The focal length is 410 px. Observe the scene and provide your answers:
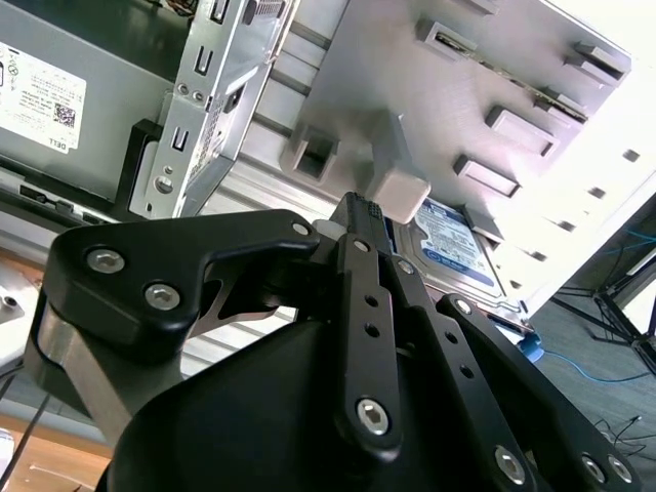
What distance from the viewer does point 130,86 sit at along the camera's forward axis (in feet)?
0.628

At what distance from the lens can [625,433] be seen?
1.750 metres

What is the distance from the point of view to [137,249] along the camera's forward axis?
0.079 meters

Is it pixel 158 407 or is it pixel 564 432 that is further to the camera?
pixel 564 432

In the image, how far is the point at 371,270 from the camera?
0.108 m

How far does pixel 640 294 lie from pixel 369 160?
1.278m

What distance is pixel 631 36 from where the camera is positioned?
0.303 meters

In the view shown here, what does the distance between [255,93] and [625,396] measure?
6.421 feet

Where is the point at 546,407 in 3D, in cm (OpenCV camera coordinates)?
(4.8, 3.6, 8.8)

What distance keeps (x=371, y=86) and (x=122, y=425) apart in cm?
31.5

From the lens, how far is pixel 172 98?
0.179 m

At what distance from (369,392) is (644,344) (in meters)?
1.318

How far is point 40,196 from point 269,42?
161mm

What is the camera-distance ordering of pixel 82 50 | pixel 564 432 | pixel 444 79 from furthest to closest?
pixel 444 79 → pixel 82 50 → pixel 564 432

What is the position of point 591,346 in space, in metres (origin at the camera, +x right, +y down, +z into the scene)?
(0.988, 0.385, 1.495)

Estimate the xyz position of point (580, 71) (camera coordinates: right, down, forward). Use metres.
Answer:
(0.195, -0.132, 0.308)

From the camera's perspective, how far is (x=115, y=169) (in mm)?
214

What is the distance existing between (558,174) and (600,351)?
1478mm

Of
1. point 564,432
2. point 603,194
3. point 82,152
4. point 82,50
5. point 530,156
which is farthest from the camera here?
point 603,194

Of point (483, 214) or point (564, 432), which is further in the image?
point (483, 214)

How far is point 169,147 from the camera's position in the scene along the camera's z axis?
0.191m

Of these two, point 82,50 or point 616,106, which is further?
point 616,106

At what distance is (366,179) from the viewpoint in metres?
0.367
